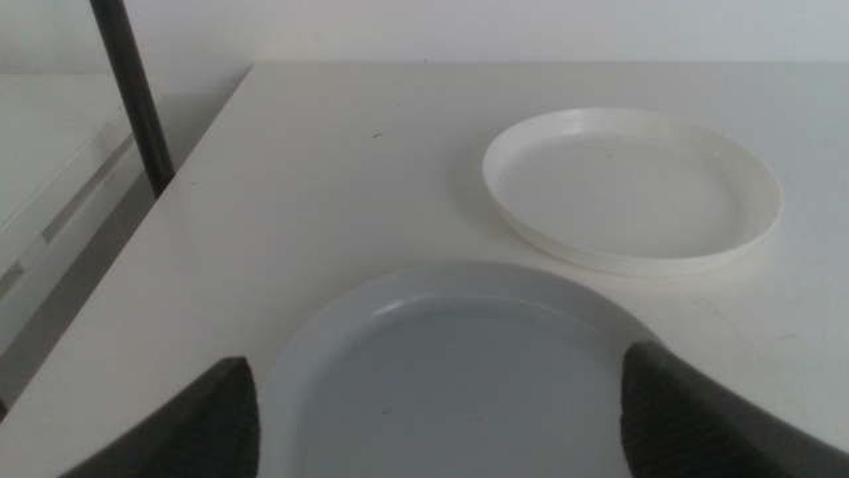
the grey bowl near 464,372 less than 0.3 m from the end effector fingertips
Yes.
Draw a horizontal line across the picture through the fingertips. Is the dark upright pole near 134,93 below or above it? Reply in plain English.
In the picture, the dark upright pole near 134,93 is above the fingertips.
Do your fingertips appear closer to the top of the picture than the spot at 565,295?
No.
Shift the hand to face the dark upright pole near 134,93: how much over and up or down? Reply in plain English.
Shift it 0.198 m to the left and 0.019 m up.
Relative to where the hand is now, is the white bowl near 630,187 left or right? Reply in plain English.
I'm going with right.
